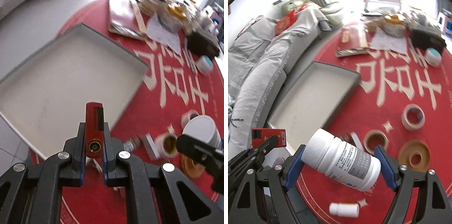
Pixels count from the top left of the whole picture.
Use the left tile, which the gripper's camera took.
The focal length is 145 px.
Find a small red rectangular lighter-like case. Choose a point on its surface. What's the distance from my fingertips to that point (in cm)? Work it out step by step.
Where the fingertips would meet: pixel (92, 128), depth ~ 13.1 cm
Small red rectangular lighter-like case: pixel (94, 125), depth ~ 8.0 cm
Ahead = object depth - fingertip depth = 8.0 - 13.1 = -5.1 cm
Right of the fingertips ~ 0.1 cm
Down from the fingertips ~ -1.5 cm
Straight-line distance = sqrt(ahead**2 + right**2 + down**2) = sqrt((-5.1)**2 + 0.1**2 + (-1.5)**2) = 5.3 cm
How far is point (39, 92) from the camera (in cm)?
26.9
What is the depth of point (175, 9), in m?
0.443
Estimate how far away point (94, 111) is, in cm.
8.4
